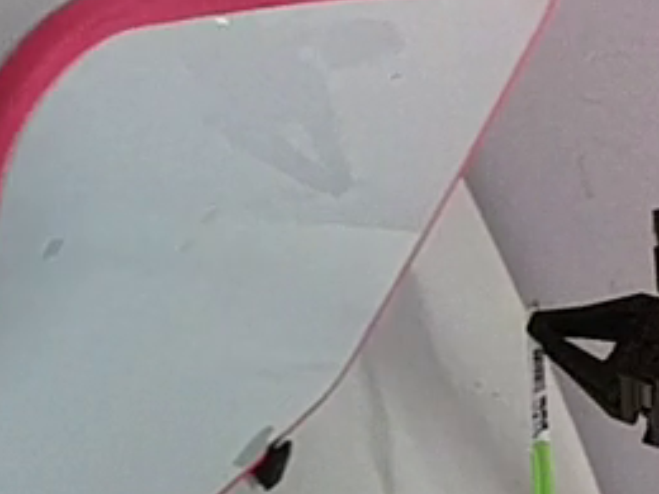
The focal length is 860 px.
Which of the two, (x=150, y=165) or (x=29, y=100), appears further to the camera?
(x=150, y=165)

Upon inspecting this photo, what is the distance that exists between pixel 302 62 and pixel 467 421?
0.529m

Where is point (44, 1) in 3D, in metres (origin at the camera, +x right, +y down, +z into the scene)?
(-0.189, -0.174, 0.557)

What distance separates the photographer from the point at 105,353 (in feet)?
0.590

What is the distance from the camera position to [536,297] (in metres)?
0.881

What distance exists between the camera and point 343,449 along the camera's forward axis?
0.538 meters

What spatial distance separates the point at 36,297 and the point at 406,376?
51.5cm

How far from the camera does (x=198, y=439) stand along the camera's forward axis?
0.302m

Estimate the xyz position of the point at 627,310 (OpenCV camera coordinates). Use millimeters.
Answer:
(183, 34, 510)

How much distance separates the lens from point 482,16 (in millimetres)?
293

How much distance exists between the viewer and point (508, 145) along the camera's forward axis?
0.905m

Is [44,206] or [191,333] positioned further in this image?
[191,333]

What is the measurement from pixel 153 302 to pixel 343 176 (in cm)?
9.1

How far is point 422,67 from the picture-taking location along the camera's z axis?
26.4 cm

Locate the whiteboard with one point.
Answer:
[201, 328]

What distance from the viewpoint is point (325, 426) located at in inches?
21.13

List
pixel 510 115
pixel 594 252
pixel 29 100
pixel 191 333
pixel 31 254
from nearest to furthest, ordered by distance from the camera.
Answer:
pixel 29 100 → pixel 31 254 → pixel 191 333 → pixel 594 252 → pixel 510 115

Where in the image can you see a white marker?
(543, 437)

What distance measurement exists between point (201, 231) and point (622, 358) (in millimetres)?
370
